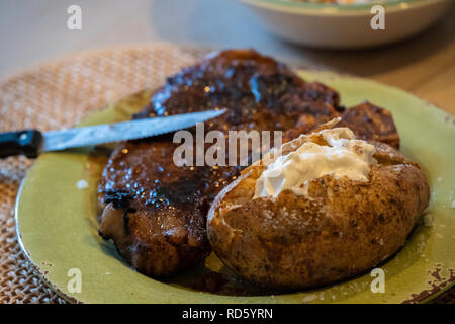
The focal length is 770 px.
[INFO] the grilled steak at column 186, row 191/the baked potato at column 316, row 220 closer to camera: baked potato
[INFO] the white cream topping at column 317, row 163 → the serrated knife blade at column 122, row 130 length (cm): 16.3
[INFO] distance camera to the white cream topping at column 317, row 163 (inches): 16.4
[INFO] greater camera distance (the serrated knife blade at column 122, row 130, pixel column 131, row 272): serrated knife blade at column 122, row 130
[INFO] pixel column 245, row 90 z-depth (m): 0.540
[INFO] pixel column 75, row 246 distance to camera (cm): 45.9
